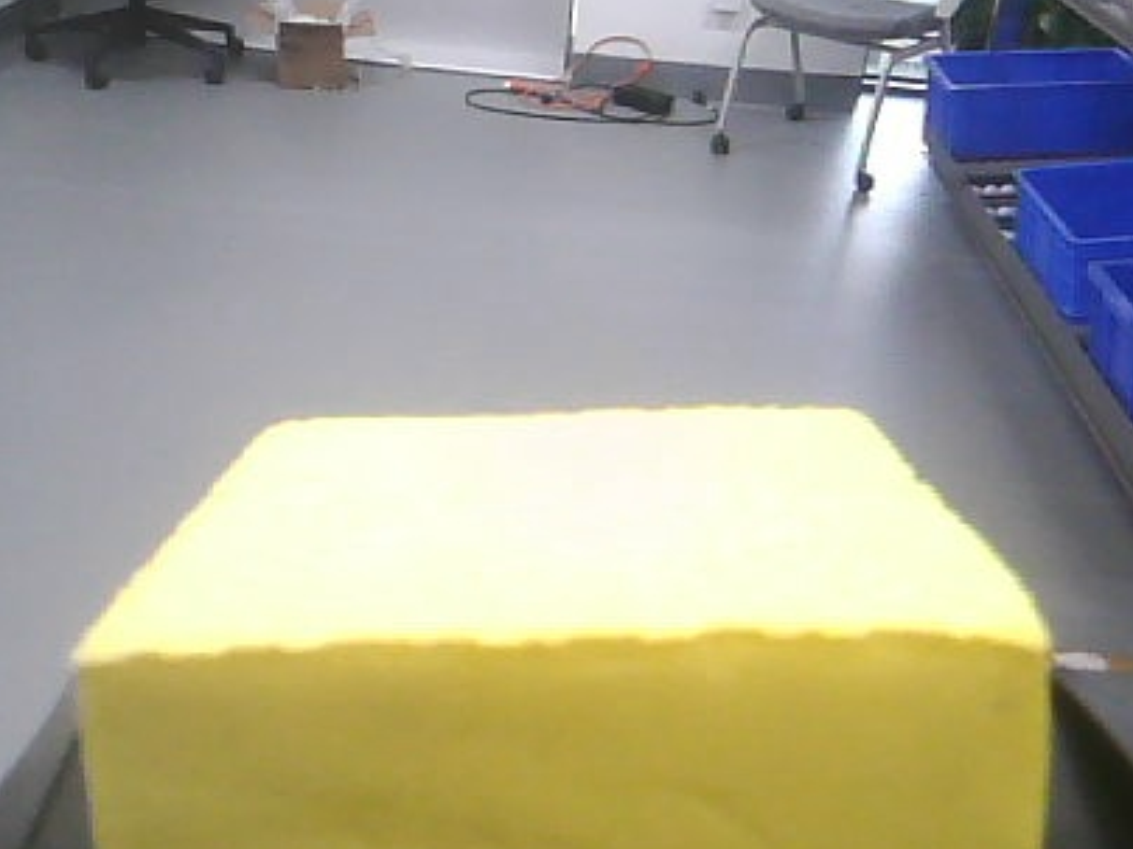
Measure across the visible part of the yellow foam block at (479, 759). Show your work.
True span ≈ 5.3 cm
Edges: (88, 759), (1044, 759)
Apparent span = 1044 − 88 = 956 px
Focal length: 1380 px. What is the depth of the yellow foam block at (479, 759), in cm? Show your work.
Distance from the camera = focal length × true span / apparent span = 1380 × 5.3 / 956 = 7.7 cm
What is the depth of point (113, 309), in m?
2.630
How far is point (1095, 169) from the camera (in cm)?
262.7
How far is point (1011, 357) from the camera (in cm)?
272.9
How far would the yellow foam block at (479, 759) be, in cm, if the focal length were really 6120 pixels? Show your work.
Distance from the camera = focal length × true span / apparent span = 6120 × 5.3 / 956 = 33.9 cm
